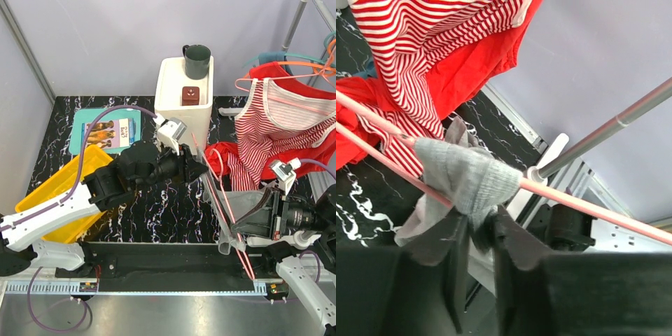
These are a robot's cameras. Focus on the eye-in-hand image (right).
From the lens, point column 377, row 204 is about 44 cm away.
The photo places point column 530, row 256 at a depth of 8 cm.
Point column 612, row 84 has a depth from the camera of 62 cm.
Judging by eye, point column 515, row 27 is 48 cm from the camera.
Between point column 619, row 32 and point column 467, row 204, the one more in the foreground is point column 467, row 204.
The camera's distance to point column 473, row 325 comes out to 44 cm.
